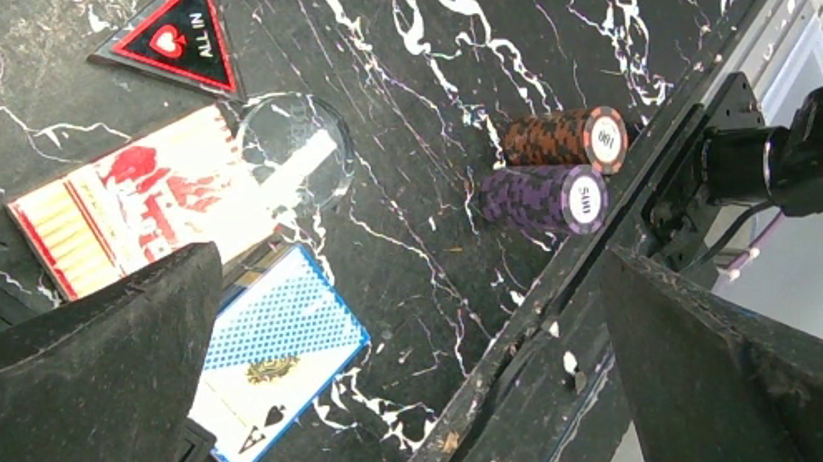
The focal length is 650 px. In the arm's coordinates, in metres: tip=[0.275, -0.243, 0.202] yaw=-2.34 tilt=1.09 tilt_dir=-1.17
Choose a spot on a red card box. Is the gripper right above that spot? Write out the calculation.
Red card box: at (132, 201)
Where the gripper would land: (169, 245)
Offset right in the image ≈ -0.022 m
Offset up in the image ≈ 0.019 m
Image right, in the arm's axes = (cos(yaw), sin(yaw)) = (cos(-2.34), sin(-2.34)) = (-0.696, -0.718)
Image up, in the arm's axes = (-sin(yaw), cos(yaw)) = (0.718, -0.696)
Move = offset right × image right + offset up × image up = -0.022 × (-0.696, -0.718) + 0.019 × (0.718, -0.696) = (0.029, 0.003) m
New position = tip + move = (0.275, -0.243) + (0.029, 0.003) = (0.304, -0.240) m
Length of the move = √(0.029² + 0.003²) = 0.029 m
Lined up (within 0.02 m)? 0.029 ≥ 0.02, so no
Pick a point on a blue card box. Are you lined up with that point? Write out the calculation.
Blue card box: at (268, 351)
Where the gripper would land: (169, 245)
Offset right in the image ≈ 0.041 m
Offset up in the image ≈ -0.048 m
Image right, in the arm's axes = (cos(yaw), sin(yaw)) = (cos(-2.34), sin(-2.34)) = (-0.696, -0.718)
Image up, in the arm's axes = (-sin(yaw), cos(yaw)) = (0.718, -0.696)
Move = offset right × image right + offset up × image up = 0.041 × (-0.696, -0.718) + (-0.048) × (0.718, -0.696) = (-0.063, 0.004) m
New position = tip + move = (0.275, -0.243) + (-0.063, 0.004) = (0.212, -0.239) m
Length of the move = √((-0.063)² + 0.004²) = 0.063 m
Lined up (within 0.02 m)? 0.063 ≥ 0.02, so no
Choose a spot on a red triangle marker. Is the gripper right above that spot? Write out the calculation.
Red triangle marker: at (182, 44)
Where the gripper would land: (169, 245)
Offset right in the image ≈ -0.001 m
Offset up in the image ≈ 0.091 m
Image right, in the arm's axes = (cos(yaw), sin(yaw)) = (cos(-2.34), sin(-2.34)) = (-0.696, -0.718)
Image up, in the arm's axes = (-sin(yaw), cos(yaw)) = (0.718, -0.696)
Move = offset right × image right + offset up × image up = -0.001 × (-0.696, -0.718) + 0.091 × (0.718, -0.696) = (0.066, -0.063) m
New position = tip + move = (0.275, -0.243) + (0.066, -0.063) = (0.341, -0.306) m
Length of the move = √(0.066² + (-0.063)²) = 0.091 m
Lined up (within 0.02 m)? 0.091 ≥ 0.02, so no
